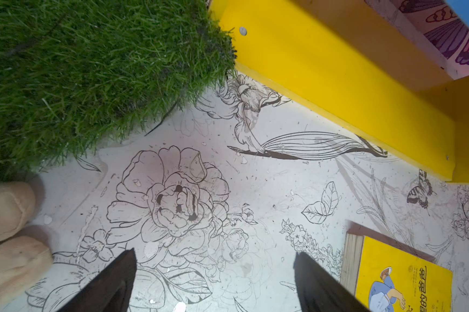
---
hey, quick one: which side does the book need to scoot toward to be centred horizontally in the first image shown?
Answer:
left
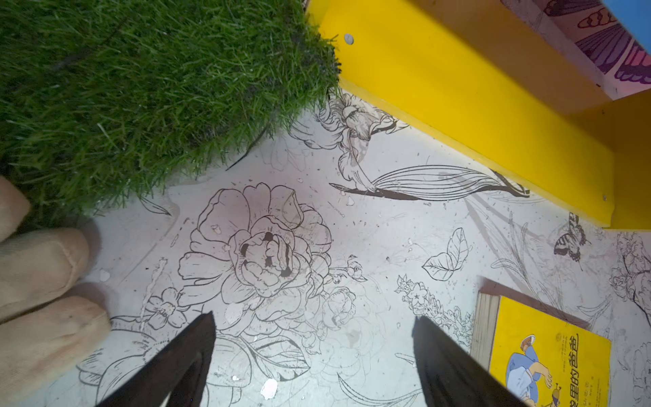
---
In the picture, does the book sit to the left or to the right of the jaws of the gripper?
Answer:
right
